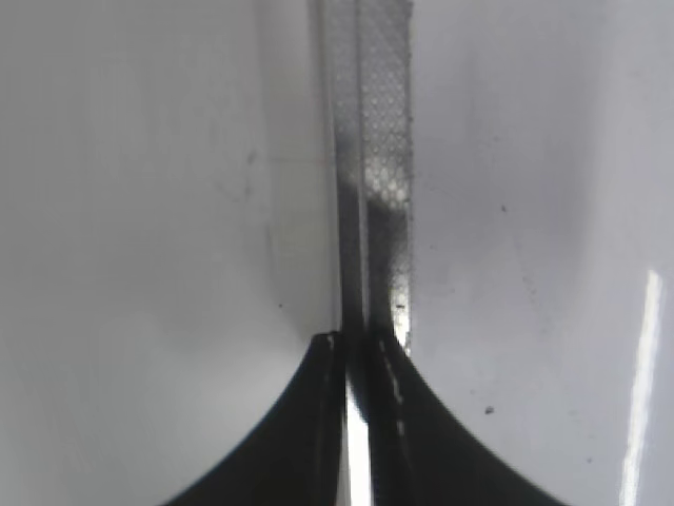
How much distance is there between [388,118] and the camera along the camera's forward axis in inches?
4.26

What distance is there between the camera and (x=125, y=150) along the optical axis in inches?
4.16

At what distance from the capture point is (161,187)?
0.11 metres

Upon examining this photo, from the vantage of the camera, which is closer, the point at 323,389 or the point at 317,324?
the point at 323,389

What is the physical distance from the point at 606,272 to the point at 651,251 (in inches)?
0.43

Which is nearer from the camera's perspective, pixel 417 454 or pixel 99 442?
pixel 417 454

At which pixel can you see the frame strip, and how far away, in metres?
[379,158], 0.109 metres

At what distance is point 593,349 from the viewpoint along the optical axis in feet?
0.40

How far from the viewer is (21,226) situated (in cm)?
11.1

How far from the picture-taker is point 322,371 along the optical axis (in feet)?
0.32

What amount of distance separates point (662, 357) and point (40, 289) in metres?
0.14

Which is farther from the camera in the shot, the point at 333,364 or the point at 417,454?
the point at 333,364

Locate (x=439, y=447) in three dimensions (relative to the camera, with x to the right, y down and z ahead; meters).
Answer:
(0.015, 0.030, 0.074)

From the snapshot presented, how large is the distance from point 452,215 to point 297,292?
39 mm

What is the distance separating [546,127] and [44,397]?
130mm

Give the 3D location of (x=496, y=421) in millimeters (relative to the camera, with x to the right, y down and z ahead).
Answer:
(38, 44, 124)

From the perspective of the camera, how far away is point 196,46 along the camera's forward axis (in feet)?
0.34

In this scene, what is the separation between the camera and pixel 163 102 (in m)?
0.10
